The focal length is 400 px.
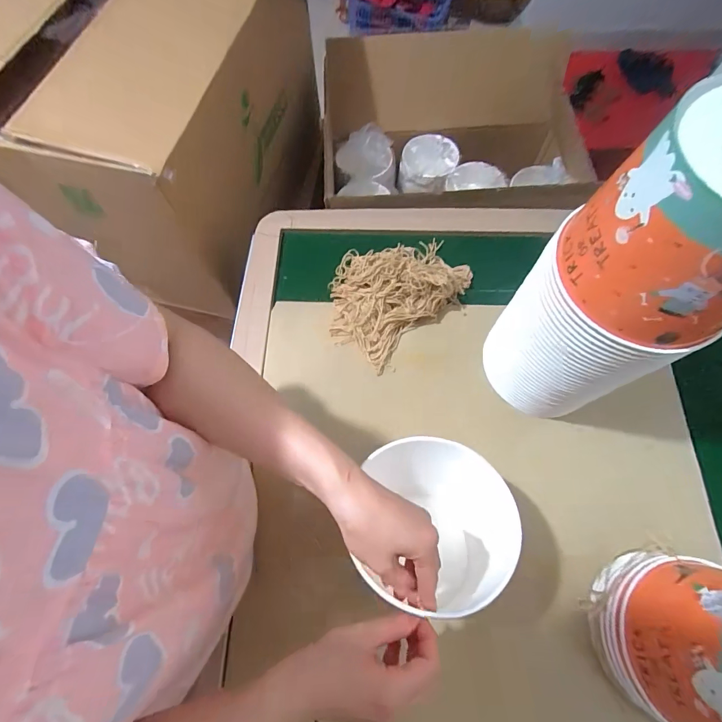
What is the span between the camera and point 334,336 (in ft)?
2.00

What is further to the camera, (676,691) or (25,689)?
(676,691)

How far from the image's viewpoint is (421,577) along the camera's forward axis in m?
0.32

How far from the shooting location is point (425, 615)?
329mm

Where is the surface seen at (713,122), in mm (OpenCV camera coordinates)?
(225, -152, 254)

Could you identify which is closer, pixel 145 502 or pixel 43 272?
pixel 43 272

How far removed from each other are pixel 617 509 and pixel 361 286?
18.26 inches

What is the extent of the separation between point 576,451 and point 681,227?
0.38m

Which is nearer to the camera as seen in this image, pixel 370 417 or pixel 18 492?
pixel 18 492

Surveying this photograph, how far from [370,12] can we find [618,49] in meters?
1.22

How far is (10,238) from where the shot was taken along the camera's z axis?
0.20 meters

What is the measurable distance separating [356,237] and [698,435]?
607mm

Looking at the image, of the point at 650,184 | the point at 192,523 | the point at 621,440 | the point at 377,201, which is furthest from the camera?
the point at 377,201

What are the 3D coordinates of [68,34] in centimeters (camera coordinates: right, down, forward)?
(-49.6, -55.3, 67.4)

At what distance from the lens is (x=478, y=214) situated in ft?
2.27

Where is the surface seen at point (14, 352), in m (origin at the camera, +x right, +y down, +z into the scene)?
(-0.172, -0.004, 0.197)

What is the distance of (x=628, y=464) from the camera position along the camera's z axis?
1.761 feet

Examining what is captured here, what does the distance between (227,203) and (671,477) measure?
0.90 meters

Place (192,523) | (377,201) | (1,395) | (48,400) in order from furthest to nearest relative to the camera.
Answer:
(377,201), (192,523), (48,400), (1,395)

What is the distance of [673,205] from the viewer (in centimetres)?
24.9

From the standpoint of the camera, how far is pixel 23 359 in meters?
0.20

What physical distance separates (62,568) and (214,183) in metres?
0.79

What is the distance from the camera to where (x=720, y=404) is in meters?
0.57
